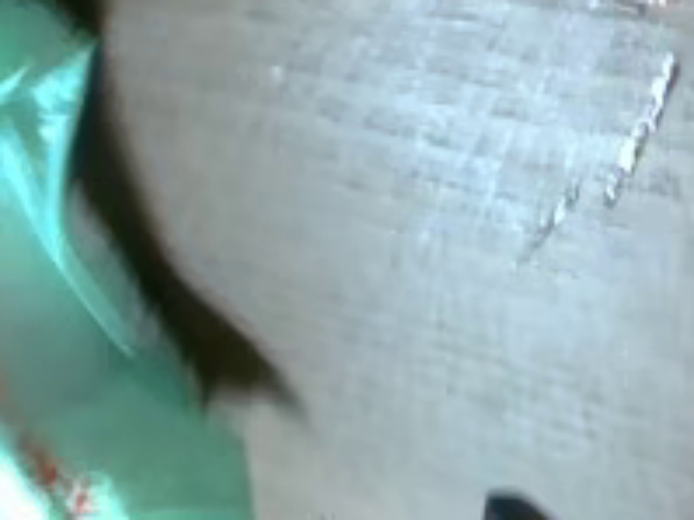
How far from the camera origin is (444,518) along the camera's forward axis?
0.633 ft

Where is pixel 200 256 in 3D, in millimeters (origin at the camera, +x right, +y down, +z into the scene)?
(-23, -1, 172)

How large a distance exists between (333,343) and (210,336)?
22 millimetres

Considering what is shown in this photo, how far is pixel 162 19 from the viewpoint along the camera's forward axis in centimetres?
14.4

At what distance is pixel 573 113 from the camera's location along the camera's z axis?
0.133 m

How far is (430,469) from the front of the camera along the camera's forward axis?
0.610 ft

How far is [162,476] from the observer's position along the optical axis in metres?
0.172

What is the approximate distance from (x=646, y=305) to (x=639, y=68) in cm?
3.4

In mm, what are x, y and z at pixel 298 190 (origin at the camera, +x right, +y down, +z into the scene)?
(-7, -10, 156)

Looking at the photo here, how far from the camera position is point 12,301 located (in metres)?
0.152

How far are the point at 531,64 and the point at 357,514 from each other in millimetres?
99

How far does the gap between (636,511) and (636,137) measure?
0.066 metres

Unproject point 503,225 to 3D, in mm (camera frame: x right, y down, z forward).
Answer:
(19, -5, 148)

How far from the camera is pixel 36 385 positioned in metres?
0.157

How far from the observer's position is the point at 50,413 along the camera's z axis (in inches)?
6.28

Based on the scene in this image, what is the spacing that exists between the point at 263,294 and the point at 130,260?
0.075ft

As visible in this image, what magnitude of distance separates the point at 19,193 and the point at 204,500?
0.061 metres

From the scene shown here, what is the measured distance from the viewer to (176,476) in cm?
17.4
